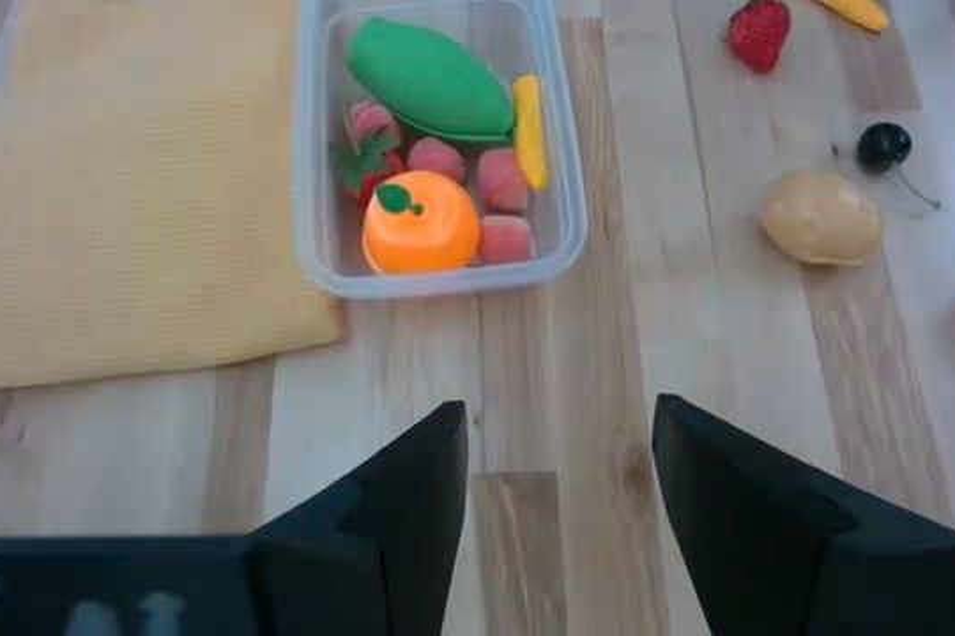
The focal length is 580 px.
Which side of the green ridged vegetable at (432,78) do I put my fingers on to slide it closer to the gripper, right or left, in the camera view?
left
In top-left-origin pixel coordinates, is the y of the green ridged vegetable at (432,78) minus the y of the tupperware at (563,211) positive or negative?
negative
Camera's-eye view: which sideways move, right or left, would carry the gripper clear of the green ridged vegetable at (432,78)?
right
